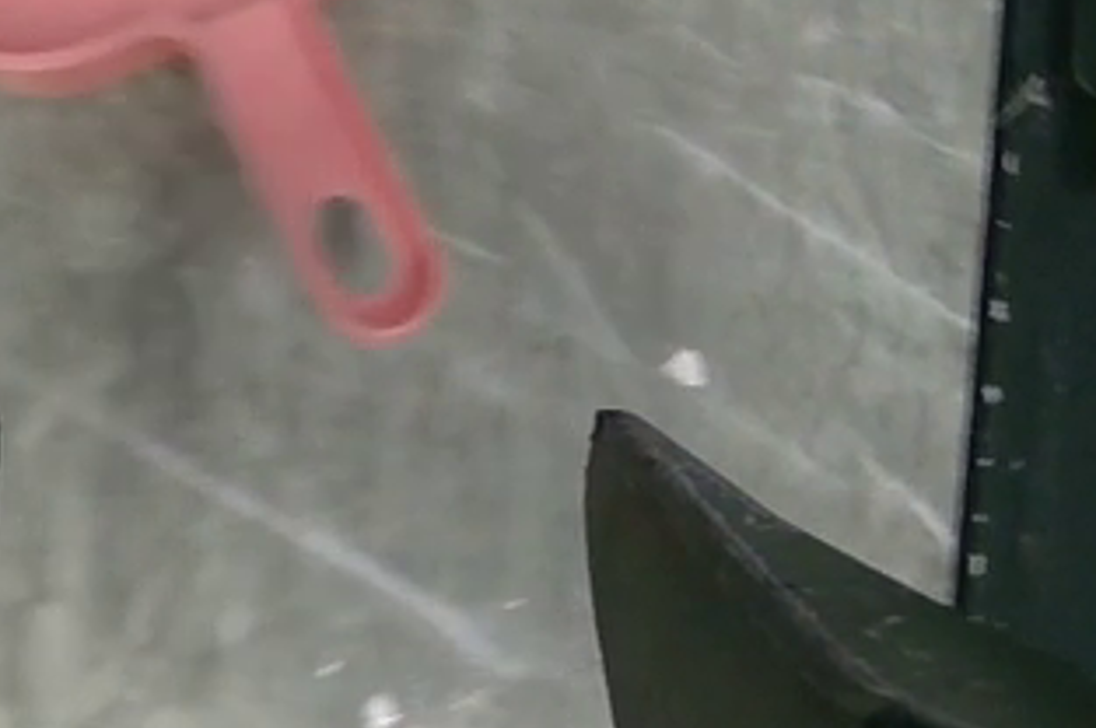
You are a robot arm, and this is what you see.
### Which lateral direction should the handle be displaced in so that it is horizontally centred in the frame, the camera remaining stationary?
Right.

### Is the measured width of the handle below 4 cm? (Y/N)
Y.

